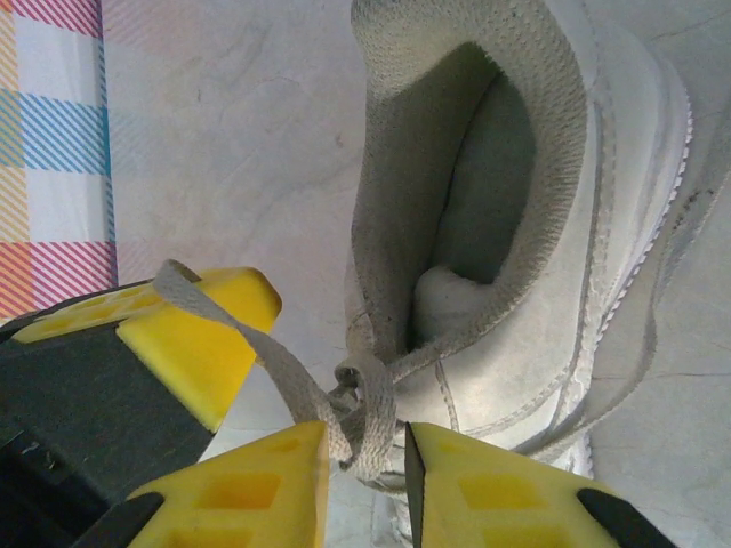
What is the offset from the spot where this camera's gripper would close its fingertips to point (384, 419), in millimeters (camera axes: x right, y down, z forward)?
(4, -3, 6)

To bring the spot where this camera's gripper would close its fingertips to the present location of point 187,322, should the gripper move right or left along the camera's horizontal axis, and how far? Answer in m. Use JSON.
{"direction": "left", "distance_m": 0.043}

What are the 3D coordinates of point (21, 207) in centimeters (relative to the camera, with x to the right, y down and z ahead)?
(-39.9, -8.0, 52.3)

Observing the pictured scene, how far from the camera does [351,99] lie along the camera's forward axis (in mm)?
261

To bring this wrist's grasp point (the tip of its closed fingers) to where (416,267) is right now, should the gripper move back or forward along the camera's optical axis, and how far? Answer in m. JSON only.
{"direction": "forward", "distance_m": 0.055}

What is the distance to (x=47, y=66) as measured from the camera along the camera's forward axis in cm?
53.8

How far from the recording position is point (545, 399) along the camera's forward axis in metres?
0.115

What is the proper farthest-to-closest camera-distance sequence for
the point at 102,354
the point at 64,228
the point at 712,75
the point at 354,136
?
the point at 64,228, the point at 354,136, the point at 712,75, the point at 102,354

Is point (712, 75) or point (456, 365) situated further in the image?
point (712, 75)

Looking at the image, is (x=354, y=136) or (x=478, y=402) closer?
(x=478, y=402)

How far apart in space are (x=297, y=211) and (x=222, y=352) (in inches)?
7.82

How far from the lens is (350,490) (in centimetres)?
28.3

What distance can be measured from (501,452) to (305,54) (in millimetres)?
278

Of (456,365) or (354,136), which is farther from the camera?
(354,136)

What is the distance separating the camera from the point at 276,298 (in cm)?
12.9

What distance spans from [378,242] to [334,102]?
16.2cm

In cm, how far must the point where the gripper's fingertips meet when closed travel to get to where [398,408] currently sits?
1.8

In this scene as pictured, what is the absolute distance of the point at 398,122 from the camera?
0.423 feet

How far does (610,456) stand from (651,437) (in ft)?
0.059

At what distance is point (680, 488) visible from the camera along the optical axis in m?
0.163

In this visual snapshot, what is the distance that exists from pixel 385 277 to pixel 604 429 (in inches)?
4.61

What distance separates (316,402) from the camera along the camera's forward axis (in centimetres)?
9.5

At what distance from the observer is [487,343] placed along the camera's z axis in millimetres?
102

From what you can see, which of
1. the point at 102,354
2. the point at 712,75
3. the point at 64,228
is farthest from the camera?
the point at 64,228

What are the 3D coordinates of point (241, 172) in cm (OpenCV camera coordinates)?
(-9.1, -7.9, 34.3)

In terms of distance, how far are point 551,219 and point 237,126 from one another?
29.9 cm

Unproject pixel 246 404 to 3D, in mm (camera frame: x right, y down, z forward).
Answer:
(-92, 104, 361)
